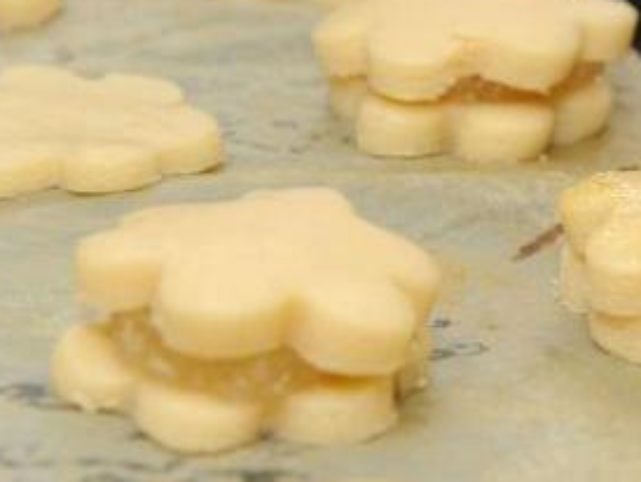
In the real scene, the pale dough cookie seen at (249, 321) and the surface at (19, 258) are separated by 7.7 cm, point to point.
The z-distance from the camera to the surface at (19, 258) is 54.2 cm.
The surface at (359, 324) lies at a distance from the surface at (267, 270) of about 1.8 cm.
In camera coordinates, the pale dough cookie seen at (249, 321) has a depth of 48.1 cm.
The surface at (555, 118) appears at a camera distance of 60.9 cm.
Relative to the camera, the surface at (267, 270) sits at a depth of 49.2 cm.
